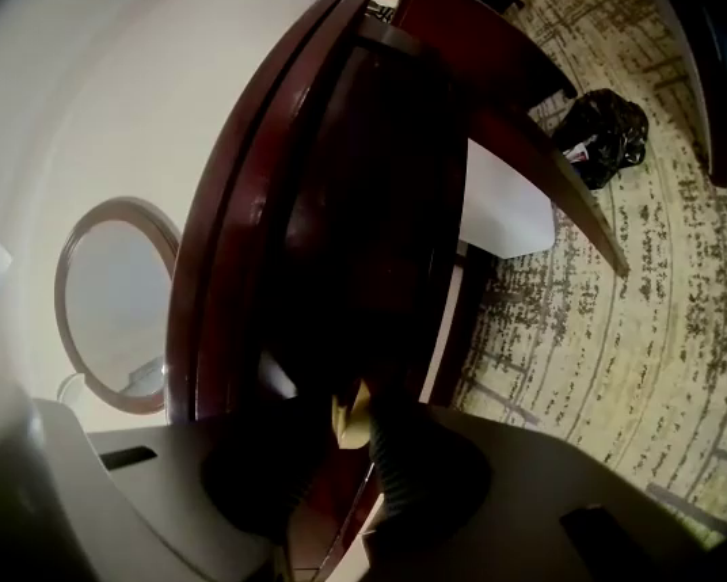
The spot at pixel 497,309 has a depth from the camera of 72.4 centimetres.
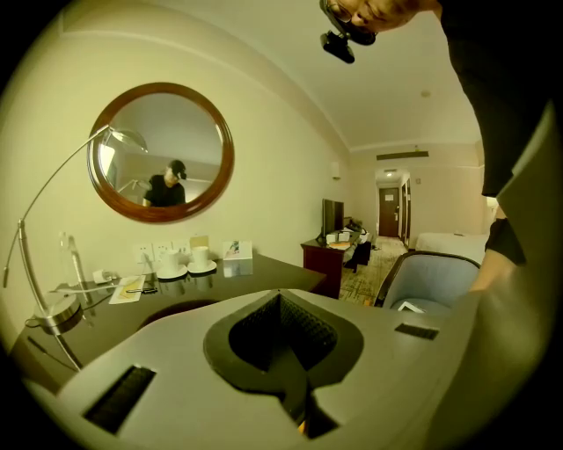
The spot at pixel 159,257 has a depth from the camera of 51.4 centimetres.
